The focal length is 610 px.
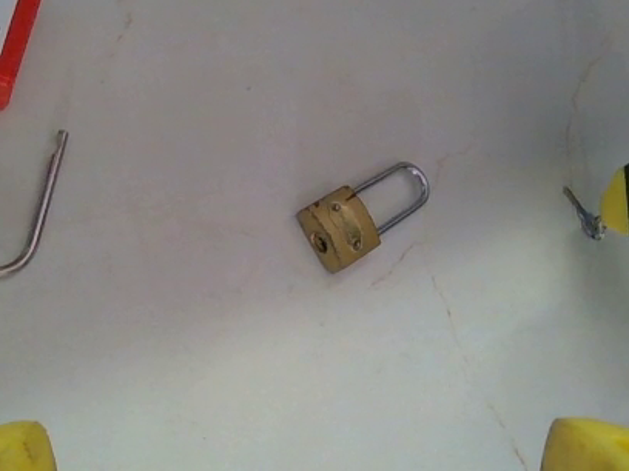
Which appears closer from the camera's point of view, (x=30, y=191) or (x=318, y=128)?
(x=30, y=191)

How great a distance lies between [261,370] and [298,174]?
3.33 inches

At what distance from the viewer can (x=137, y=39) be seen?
23.6 cm

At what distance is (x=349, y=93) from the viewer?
0.290 m

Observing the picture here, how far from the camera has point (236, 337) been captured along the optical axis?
0.225m

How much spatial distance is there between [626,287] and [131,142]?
0.298m

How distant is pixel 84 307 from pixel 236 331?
5.6cm

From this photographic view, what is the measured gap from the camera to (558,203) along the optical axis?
1.160ft

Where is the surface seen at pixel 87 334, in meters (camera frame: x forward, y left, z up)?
(0.197, 0.075, -0.033)

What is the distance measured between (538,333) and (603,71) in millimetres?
214

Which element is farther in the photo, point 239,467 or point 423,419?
point 423,419

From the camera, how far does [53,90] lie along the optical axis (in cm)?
21.2

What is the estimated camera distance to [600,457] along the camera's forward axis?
8.0 centimetres

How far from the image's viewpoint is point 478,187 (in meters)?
0.321

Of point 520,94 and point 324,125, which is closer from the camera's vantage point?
point 324,125

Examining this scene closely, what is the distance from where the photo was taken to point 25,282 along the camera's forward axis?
19.1 cm

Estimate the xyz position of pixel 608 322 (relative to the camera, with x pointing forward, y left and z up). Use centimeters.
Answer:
(34.8, -16.5, -4.9)

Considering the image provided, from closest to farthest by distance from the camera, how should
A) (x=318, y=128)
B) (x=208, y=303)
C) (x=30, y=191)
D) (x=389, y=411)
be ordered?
1. (x=30, y=191)
2. (x=208, y=303)
3. (x=389, y=411)
4. (x=318, y=128)

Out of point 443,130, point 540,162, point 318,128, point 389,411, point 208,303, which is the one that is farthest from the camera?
point 540,162

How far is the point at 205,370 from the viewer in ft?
0.707

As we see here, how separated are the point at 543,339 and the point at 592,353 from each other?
0.128 ft

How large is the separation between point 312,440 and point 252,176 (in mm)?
107

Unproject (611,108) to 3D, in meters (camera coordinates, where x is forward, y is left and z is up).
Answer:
(0.416, -0.200, 0.086)
